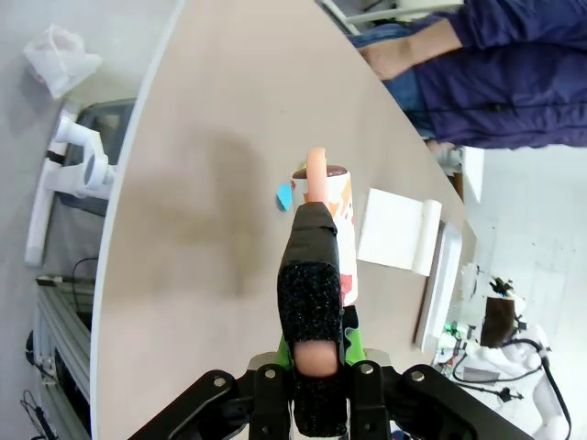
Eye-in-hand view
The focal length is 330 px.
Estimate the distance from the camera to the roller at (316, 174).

The roller at (316, 174) sits about 16.7 cm away.

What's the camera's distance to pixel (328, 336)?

It's about 9.6 cm away.

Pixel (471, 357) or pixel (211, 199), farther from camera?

It would be pixel (471, 357).

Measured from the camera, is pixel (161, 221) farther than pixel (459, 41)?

no

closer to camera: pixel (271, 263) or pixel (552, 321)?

Going with pixel (271, 263).

